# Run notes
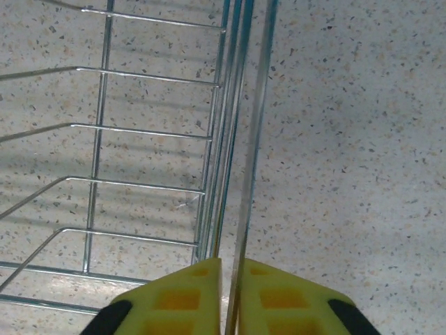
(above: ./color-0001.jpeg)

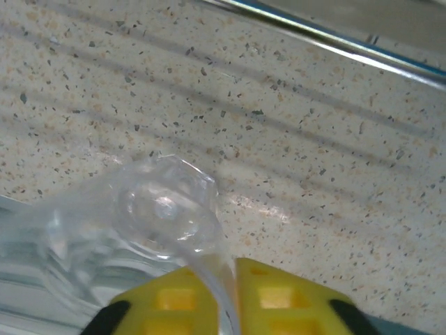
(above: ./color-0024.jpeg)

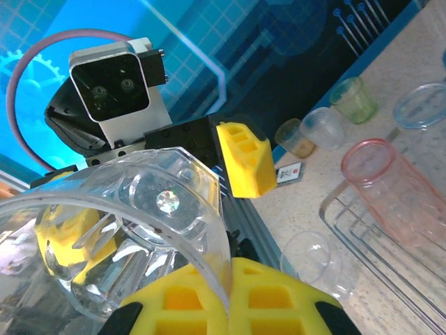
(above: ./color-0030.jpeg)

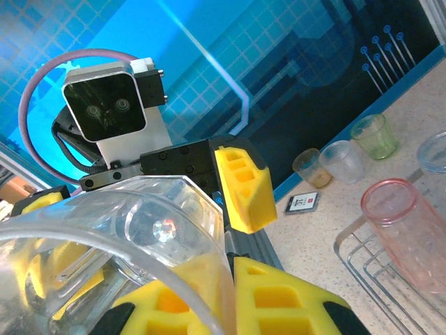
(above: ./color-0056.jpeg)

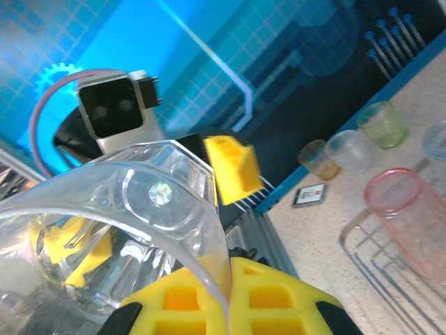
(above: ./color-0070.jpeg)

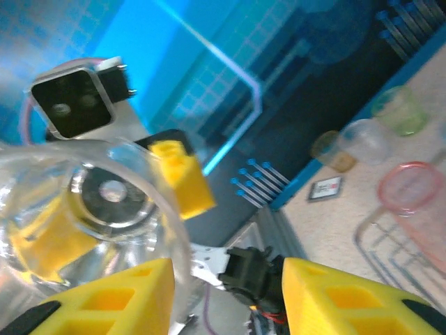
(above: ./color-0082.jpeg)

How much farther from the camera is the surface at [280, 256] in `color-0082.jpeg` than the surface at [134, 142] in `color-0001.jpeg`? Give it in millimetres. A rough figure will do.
421

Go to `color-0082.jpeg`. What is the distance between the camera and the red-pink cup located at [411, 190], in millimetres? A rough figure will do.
269

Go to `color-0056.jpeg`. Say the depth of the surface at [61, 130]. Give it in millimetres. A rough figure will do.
241

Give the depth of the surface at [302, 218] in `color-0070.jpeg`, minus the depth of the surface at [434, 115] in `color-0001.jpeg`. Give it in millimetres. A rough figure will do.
451

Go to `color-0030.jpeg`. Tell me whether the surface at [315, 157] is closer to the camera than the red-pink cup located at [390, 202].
No

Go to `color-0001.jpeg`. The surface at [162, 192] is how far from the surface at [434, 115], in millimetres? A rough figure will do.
184

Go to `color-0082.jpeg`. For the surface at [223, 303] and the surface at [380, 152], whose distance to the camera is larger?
surface at [223, 303]

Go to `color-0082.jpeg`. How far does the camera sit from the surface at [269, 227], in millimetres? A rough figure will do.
723

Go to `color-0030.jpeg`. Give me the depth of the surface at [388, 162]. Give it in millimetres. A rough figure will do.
285

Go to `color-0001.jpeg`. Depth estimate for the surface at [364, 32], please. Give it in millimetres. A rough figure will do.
170

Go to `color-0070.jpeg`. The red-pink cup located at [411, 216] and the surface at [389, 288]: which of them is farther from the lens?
surface at [389, 288]

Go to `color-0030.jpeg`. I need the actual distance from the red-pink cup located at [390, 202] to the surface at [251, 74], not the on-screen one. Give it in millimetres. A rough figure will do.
501

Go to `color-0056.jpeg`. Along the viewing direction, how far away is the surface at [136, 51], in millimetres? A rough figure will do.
630

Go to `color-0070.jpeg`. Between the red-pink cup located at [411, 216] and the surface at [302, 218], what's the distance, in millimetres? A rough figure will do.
354

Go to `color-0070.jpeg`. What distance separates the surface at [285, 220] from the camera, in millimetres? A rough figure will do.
662

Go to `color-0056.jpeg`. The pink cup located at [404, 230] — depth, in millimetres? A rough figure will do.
289

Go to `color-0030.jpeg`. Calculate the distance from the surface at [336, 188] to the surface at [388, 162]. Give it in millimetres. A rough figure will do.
252

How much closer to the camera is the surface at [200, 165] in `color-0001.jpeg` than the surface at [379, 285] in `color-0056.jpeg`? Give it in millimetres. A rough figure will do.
224

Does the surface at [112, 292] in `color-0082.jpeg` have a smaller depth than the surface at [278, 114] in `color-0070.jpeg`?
Yes

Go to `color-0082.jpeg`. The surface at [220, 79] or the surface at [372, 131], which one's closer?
surface at [372, 131]

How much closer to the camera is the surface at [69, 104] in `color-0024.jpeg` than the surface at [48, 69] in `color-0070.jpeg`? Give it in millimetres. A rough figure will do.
485

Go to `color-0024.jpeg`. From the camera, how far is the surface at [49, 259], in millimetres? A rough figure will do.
168

